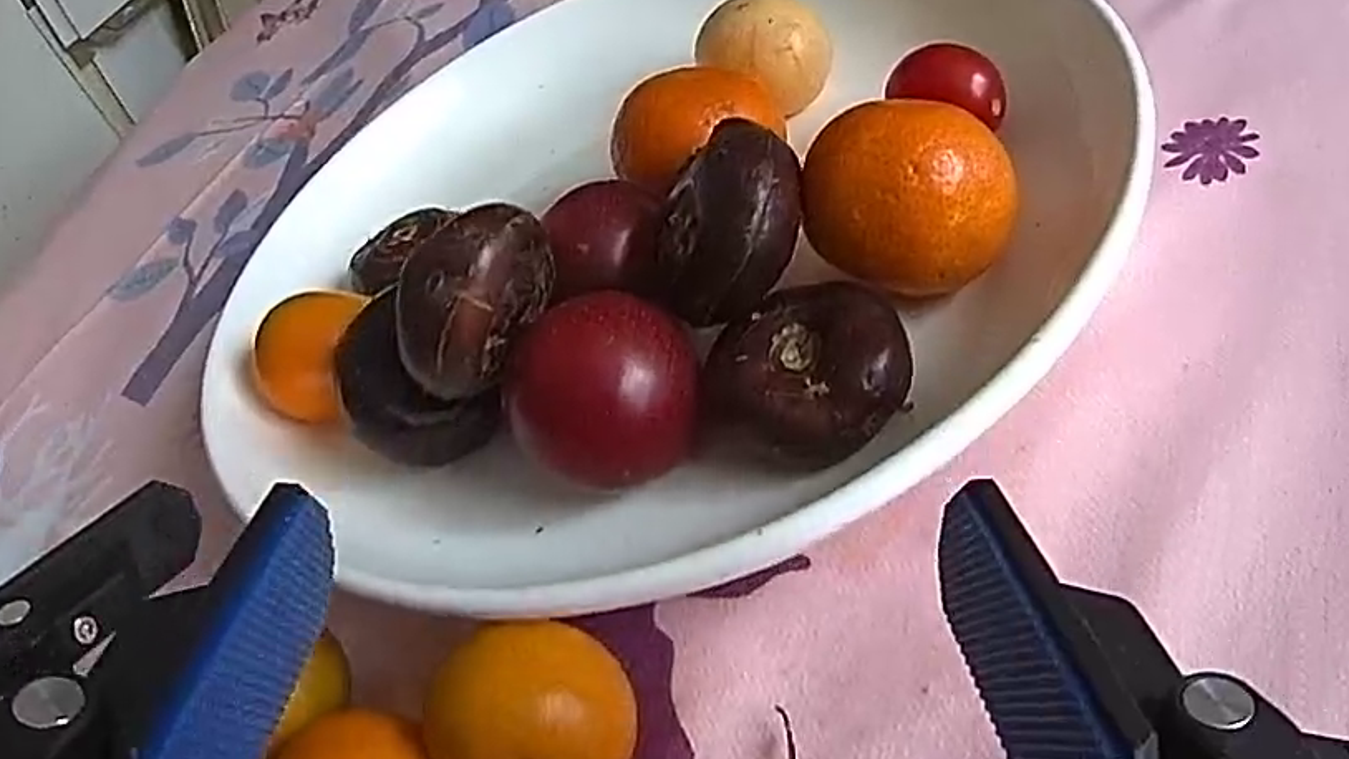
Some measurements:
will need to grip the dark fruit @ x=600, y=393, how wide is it 0.037 meters.
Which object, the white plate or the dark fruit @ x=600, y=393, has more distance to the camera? The white plate.
